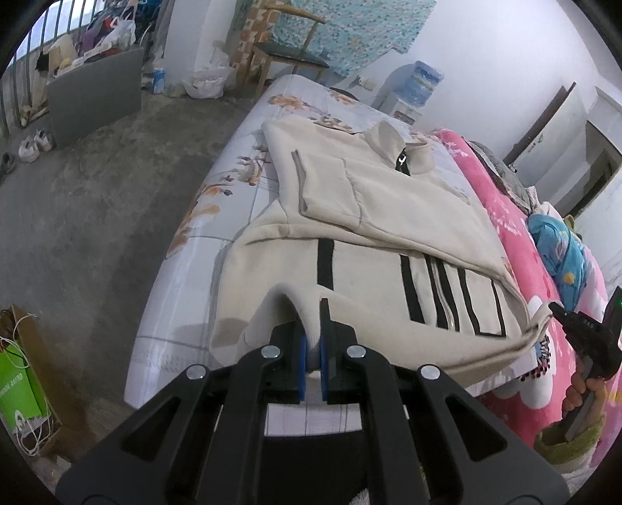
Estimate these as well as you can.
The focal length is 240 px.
(1) What's the length of the vector from the surface at (399, 213) to the surface at (177, 293)?
Solution: Roughly 0.278 meters
(2) How far is the surface at (147, 328) from the surface at (385, 85)?
Solution: Roughly 2.231 meters
(3) what is distance of the surface at (385, 85) to the camera
Solution: Roughly 1.648 meters
(4) the depth at the surface at (399, 213)?
Solution: Roughly 0.306 meters
